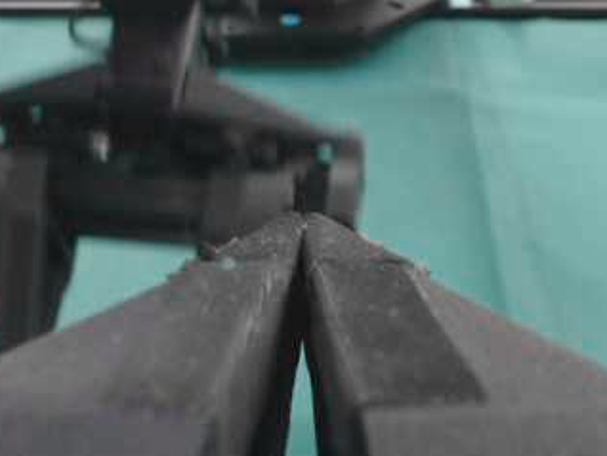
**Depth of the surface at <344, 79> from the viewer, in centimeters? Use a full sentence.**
Measured from the camera, the surface at <344, 79> is 64.9 centimeters away.

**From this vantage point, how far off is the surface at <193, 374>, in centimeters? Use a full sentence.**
Looking through the camera, the surface at <193, 374> is about 6.9 centimeters away.

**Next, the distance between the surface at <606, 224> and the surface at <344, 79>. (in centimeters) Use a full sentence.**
The surface at <606, 224> and the surface at <344, 79> are 16.7 centimeters apart.

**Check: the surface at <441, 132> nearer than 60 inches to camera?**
yes

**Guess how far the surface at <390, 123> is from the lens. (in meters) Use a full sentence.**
The distance between the lens and the surface at <390, 123> is 0.616 meters.

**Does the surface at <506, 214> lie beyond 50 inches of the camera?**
no

